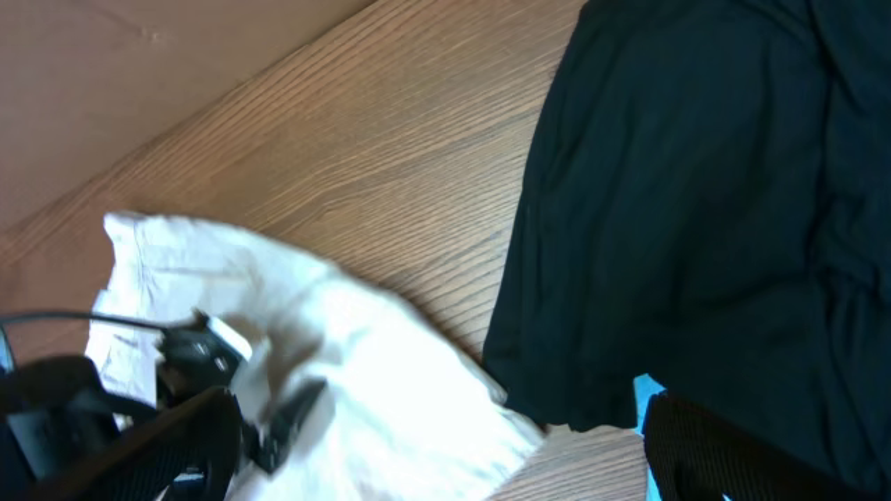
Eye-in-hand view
From the wrist cam's viewpoint, getting the tool on the cloth seen at <409, 437> means going down.
The approach-axis offset between the TCP and the cloth seen at <409, 437> is 22.0 cm.
Moving straight along its axis, the tool tip reaches the level of the black garment seen at <698, 272> after 21.0 cm.
Horizontally, the cloth seen at <409, 437> is offset from the gripper to the left.
